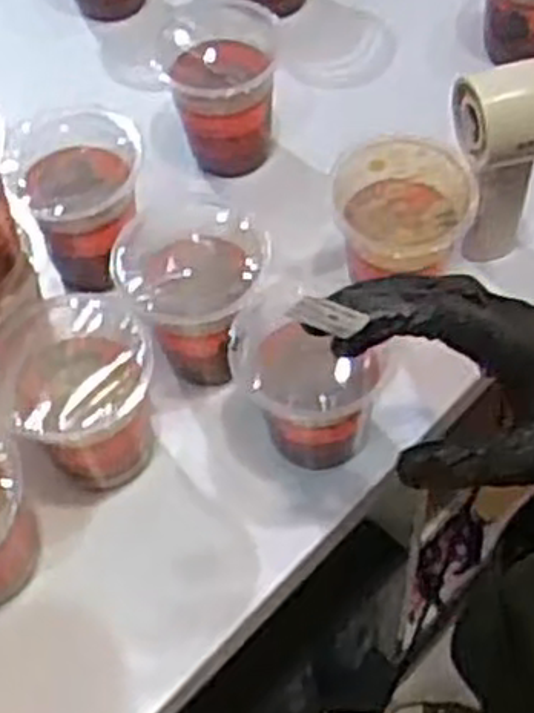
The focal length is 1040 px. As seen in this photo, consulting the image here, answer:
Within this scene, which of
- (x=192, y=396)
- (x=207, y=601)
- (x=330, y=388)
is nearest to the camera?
(x=330, y=388)

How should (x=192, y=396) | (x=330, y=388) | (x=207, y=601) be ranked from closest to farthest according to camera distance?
(x=330, y=388)
(x=207, y=601)
(x=192, y=396)

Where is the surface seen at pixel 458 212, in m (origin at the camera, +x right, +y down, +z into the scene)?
(0.116, -0.087, 0.623)

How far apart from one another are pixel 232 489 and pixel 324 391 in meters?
0.113

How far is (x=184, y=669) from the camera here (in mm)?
585

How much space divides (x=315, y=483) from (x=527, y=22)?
0.380 m

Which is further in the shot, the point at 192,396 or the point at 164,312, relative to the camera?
the point at 192,396

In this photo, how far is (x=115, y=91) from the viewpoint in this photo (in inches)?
32.19

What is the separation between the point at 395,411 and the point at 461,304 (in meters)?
0.236

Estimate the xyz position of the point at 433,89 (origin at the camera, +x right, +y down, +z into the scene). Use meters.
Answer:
(0.136, -0.217, 0.837)

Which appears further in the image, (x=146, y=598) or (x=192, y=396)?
(x=192, y=396)

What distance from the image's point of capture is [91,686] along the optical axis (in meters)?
0.588

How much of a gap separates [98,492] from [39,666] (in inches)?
4.10

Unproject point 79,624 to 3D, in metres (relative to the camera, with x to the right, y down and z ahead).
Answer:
(-0.106, 0.153, 0.607)

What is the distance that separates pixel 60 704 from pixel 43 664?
0.082ft

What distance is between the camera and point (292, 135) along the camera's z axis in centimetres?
81.3

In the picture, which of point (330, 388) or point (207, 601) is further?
point (207, 601)

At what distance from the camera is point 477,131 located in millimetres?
612

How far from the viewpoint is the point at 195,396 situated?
673mm

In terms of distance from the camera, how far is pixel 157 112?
80.6 cm

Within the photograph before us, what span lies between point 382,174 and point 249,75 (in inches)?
4.79

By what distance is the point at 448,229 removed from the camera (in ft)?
2.008

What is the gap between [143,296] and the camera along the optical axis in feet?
1.963
